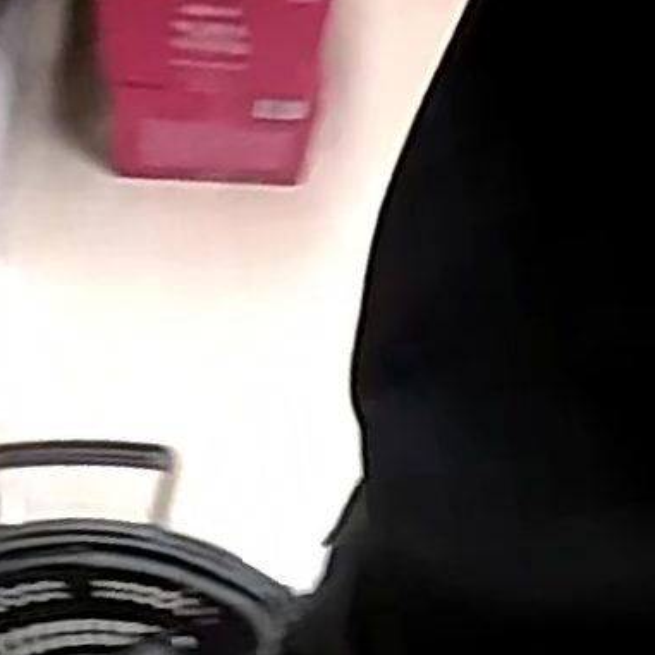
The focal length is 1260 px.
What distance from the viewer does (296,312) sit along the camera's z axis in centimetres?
171.1

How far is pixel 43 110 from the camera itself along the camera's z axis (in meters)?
1.510

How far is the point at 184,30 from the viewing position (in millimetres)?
1291

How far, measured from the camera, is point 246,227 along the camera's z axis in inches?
66.19

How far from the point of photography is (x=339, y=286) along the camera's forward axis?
1.725 meters

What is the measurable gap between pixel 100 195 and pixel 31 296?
0.156m

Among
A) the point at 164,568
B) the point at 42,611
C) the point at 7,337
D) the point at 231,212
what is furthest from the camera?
the point at 231,212

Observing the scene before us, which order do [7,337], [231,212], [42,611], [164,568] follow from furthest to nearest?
[231,212] > [7,337] > [42,611] > [164,568]

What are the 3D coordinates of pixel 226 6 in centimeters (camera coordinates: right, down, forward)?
(-10.1, -31.4, 126.9)

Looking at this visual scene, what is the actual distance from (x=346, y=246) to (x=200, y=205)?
0.215 m

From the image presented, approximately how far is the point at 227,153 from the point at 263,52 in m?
0.187

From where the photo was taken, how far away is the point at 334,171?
5.620 ft

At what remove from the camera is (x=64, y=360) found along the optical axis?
1.534 meters

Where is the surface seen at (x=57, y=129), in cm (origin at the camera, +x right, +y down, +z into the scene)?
(-33.2, -24.3, 155.5)

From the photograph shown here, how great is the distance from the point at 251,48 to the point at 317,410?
559 millimetres

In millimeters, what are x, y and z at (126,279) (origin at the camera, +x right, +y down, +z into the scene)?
(-254, -61, 1591)

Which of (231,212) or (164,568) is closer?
(164,568)

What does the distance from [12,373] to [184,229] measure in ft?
1.015

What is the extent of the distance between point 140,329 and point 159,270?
0.258ft

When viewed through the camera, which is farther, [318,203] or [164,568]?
[318,203]

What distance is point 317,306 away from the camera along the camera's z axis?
172.4 centimetres

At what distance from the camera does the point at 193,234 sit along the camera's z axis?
1.640m
